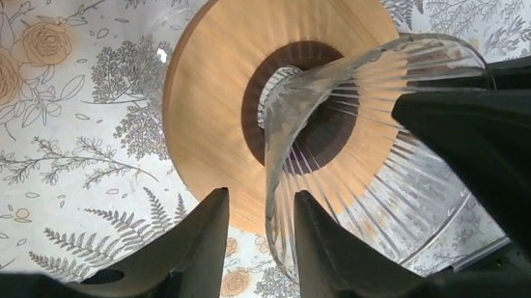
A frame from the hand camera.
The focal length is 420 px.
The gap from the gripper tips to the dripper at pixel (358, 147) is around 6.7 cm.
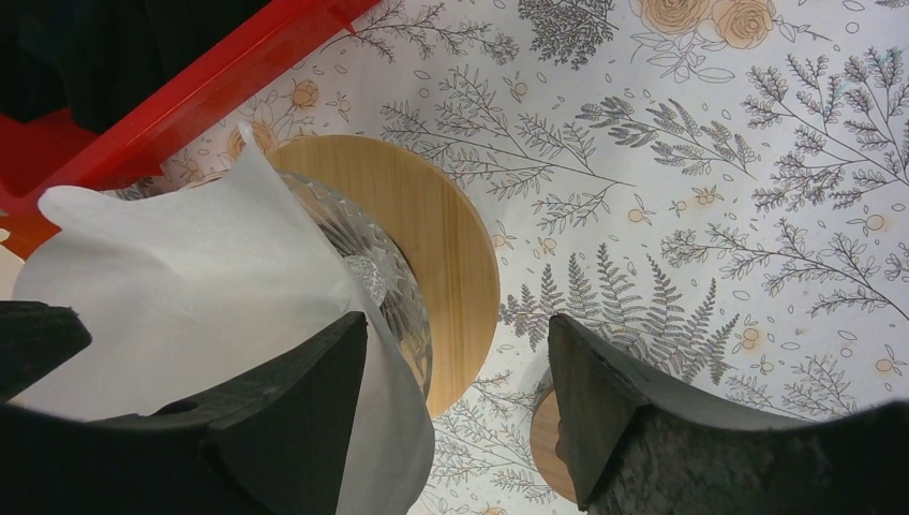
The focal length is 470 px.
The gap from the gripper tips to the filter at pixel (182, 279) is around 8.0 cm.
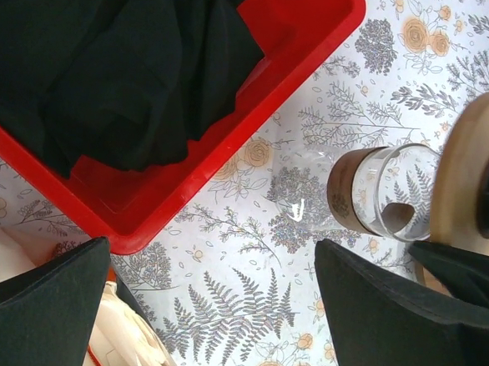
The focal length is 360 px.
The gap from the gripper tips to the red tray at pixel (138, 219) is around 12.9 cm.
